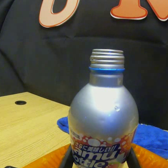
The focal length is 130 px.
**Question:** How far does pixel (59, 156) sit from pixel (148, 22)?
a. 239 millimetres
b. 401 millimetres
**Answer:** b

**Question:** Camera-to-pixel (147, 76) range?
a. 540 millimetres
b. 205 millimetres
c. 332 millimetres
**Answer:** c

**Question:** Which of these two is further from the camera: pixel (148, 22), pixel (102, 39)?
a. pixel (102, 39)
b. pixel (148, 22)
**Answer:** a

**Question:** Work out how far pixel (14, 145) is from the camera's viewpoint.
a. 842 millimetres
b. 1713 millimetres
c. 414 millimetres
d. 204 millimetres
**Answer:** d

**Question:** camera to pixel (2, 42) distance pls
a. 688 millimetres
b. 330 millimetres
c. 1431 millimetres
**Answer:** a

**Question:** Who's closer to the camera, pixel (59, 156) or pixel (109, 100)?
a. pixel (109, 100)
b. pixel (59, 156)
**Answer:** a

